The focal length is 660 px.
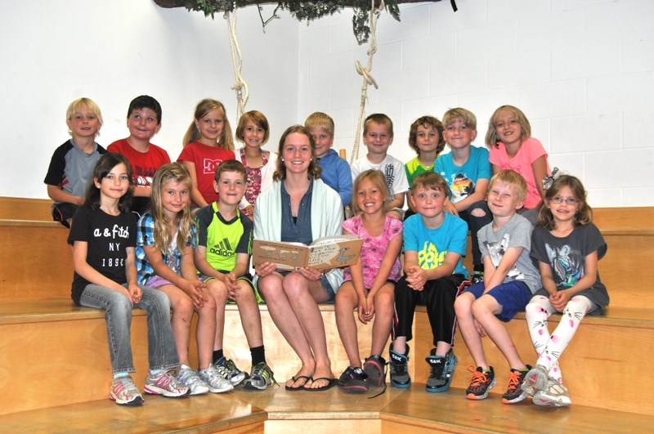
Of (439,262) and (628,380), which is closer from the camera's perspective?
(628,380)

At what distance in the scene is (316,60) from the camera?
198 inches

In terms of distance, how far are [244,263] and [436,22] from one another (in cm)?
245

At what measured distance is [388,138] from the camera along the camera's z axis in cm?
338

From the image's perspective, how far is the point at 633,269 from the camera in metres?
2.72

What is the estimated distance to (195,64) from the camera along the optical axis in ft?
14.6

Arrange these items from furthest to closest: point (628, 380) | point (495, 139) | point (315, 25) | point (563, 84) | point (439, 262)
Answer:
point (315, 25) → point (563, 84) → point (495, 139) → point (439, 262) → point (628, 380)

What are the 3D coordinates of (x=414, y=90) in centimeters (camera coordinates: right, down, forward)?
(59, -85, 443)

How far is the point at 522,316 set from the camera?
95.7 inches

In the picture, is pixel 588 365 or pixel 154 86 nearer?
pixel 588 365

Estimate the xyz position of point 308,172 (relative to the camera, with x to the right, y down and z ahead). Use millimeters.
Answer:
(-81, -197, 2879)

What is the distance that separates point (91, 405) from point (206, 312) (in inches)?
21.5

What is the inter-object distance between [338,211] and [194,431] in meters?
1.20

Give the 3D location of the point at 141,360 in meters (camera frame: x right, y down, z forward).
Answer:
(-0.68, 0.53, 2.42)

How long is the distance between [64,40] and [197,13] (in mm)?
1038

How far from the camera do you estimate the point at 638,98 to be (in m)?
3.56

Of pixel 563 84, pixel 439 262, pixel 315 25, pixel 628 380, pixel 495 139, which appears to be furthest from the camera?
pixel 315 25

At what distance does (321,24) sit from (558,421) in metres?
3.73

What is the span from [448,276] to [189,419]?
3.79 ft

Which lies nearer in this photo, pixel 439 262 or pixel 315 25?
pixel 439 262

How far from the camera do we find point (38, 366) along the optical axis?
2119 millimetres

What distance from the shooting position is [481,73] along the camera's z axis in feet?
13.6

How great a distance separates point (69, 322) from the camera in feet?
7.28
